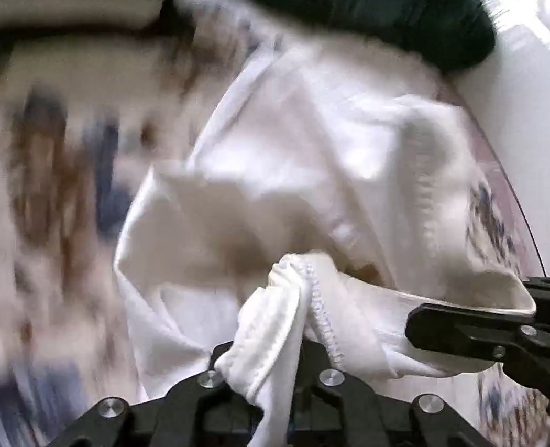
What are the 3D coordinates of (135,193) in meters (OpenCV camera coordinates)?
(-0.102, -0.022, 0.219)

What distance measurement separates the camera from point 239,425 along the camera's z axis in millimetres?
68

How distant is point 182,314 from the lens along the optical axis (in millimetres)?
134

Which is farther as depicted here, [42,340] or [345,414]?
[42,340]

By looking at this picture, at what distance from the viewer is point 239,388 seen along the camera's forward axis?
77mm

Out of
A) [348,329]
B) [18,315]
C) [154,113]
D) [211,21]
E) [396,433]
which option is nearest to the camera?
[396,433]

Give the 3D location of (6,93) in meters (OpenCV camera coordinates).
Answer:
(-0.237, -0.118, 0.192)

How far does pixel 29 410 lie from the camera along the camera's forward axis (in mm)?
121

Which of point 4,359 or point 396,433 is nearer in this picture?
point 396,433

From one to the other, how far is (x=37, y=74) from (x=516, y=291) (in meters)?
0.375

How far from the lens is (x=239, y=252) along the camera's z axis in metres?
0.153

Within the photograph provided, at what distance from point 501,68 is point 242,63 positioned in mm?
737

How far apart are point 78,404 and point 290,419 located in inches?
5.78

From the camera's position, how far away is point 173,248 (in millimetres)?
140

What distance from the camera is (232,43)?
1.119ft

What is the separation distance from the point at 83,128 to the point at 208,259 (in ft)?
0.564

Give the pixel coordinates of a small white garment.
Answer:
[313, 189]

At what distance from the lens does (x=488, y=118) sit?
2.177 ft
